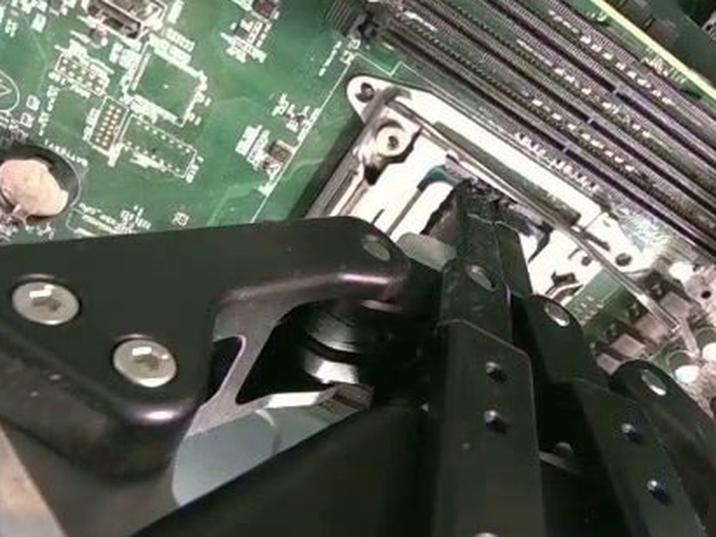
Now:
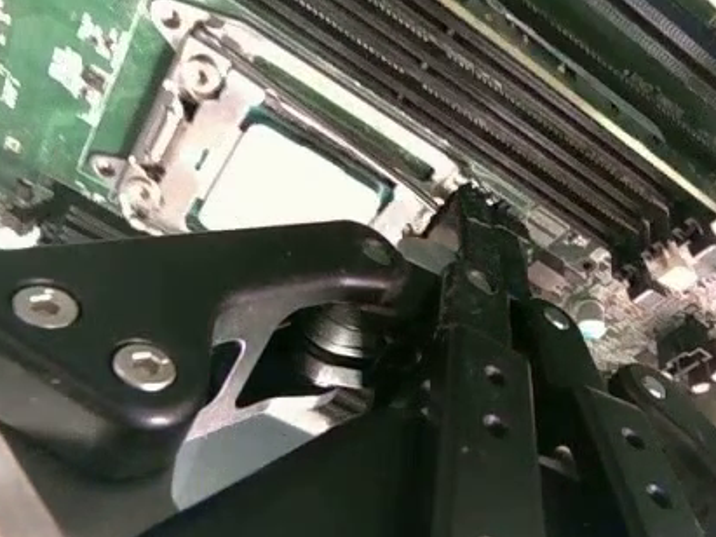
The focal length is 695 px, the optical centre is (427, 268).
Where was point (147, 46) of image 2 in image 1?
[336, 119]
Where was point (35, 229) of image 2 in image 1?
hidden
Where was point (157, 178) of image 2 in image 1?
hidden
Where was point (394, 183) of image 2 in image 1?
[550, 229]
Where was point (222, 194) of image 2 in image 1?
hidden
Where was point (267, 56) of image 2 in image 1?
[446, 121]
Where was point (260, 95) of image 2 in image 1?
[442, 156]
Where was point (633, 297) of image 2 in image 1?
out of view
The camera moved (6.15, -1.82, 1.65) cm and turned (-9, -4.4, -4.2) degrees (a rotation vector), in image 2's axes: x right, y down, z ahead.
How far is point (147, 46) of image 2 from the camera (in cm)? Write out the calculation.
Same point in image 1: (336, 119)
Lens distortion: small
Without the rotation = (336, 119) rotated by (9, 4.4, 4.2) degrees = (403, -3)
Parallax in x = 403 − 147 = 256 px
Pixels from centre = 403 − 427 = -24 px
Depth = (focal length × move right − pixels from centre × move ahead) ÷ parallax = (695 × 6.15 − (-24) × 1.65) ÷ 256 = (4274.25 − (-39.6)) ÷ 256 = 4313.85 ÷ 256 = 16.9 cm
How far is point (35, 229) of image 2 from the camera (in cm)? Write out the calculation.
Same point in image 1: hidden, so can't triangulate
Estimated depth ≈ 19.8 cm
